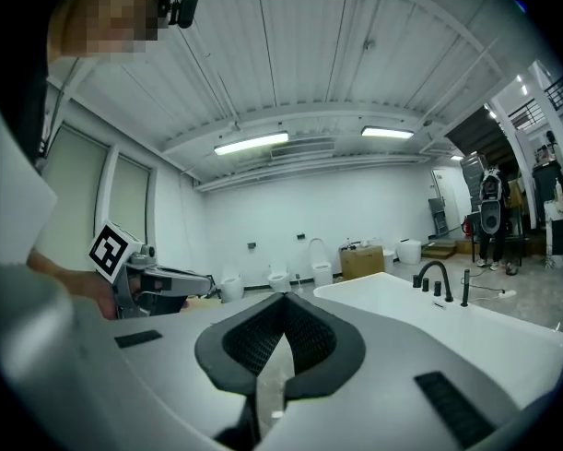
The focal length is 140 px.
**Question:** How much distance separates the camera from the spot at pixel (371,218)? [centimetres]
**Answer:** It's 298.4cm away.

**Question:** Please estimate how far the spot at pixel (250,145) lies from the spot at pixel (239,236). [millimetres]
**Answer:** Straight line: 2025mm.

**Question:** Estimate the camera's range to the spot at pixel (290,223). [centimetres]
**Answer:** Estimated at 315.7cm.

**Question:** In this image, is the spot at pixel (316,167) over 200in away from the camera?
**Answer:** no

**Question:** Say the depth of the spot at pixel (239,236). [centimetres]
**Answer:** About 322.6cm.

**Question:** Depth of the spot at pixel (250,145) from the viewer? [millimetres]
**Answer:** Around 1982mm.

